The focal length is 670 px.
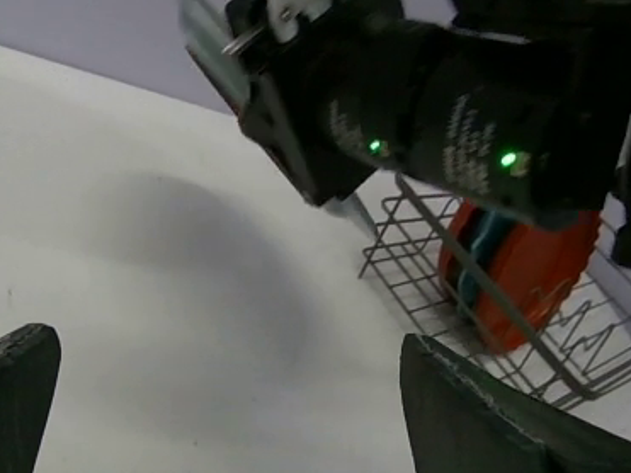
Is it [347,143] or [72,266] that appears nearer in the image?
[347,143]

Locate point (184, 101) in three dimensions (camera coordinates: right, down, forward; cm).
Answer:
(-14.3, -14.7, 72.5)

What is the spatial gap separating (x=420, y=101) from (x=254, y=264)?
1.207 feet

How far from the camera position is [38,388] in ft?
0.437

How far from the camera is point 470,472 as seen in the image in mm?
103

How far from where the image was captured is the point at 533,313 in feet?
2.232

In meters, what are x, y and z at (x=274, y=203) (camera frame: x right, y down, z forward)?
(-0.042, -0.033, 0.670)

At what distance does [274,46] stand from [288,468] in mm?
299

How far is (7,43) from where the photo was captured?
63.8 centimetres

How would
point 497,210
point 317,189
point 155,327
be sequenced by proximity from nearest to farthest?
point 497,210
point 317,189
point 155,327

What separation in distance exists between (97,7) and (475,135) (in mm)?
525

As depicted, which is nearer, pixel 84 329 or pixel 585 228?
pixel 84 329

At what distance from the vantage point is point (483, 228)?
22.89 inches

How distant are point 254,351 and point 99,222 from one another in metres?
0.162

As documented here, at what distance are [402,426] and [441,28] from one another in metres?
0.372

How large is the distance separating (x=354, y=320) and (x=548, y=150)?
16.06 inches

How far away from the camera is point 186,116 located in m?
0.704

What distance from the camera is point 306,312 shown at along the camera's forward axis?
1.894 feet

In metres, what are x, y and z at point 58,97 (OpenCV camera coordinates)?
(-0.242, -0.131, 0.617)

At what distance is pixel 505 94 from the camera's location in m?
0.215

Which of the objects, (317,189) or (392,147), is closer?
(392,147)

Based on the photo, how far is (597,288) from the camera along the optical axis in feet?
2.967

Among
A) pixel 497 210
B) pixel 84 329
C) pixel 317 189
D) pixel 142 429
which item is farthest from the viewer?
pixel 84 329
